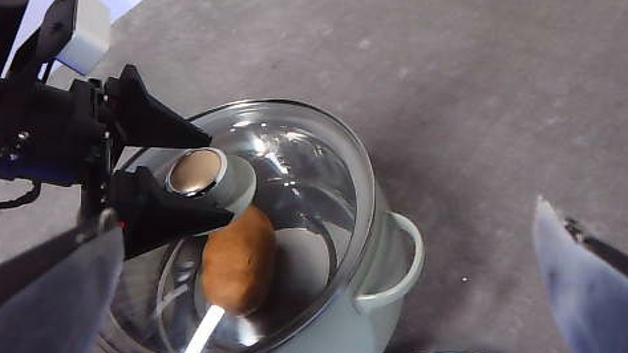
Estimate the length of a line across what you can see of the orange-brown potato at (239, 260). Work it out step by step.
Actual span ≈ 5.7 cm
Opposite edges: (202, 260), (274, 260)
Span in the image = 274 − 202 = 72 px
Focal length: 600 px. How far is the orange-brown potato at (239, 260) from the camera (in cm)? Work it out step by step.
Distance from the camera = focal length × actual span / span in the image = 600 × 5.7 / 72 = 47.5 cm
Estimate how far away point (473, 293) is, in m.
0.508
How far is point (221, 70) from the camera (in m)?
0.810
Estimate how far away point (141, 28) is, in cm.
93.7
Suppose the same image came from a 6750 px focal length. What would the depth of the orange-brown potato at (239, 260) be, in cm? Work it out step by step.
Distance from the camera = focal length × actual span / span in the image = 6750 × 5.7 / 72 = 534.4 cm
